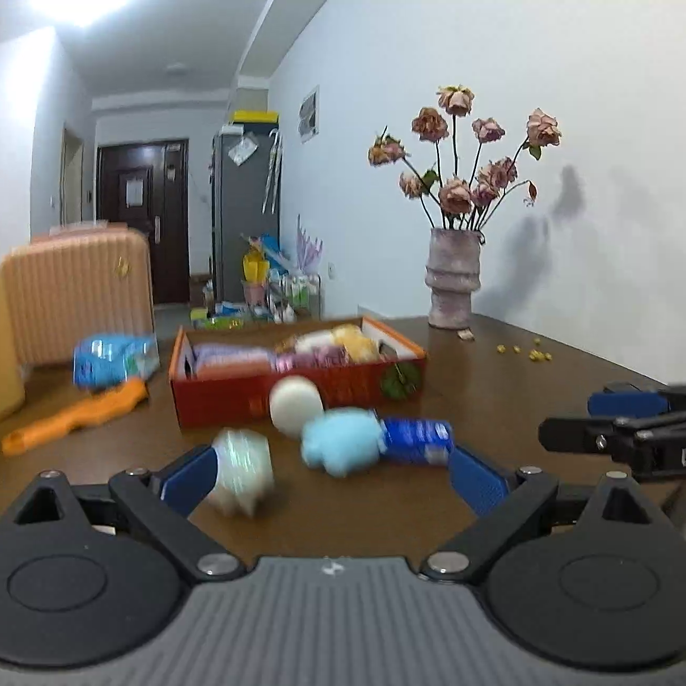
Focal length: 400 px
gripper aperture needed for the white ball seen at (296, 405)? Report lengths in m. 0.065
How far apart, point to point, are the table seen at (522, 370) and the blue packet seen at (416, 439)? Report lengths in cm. 37.7
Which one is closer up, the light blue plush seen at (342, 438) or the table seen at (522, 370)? light blue plush
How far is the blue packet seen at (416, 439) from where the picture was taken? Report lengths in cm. 39.5
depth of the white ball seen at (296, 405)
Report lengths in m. 0.429
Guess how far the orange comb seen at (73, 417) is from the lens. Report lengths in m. 0.446
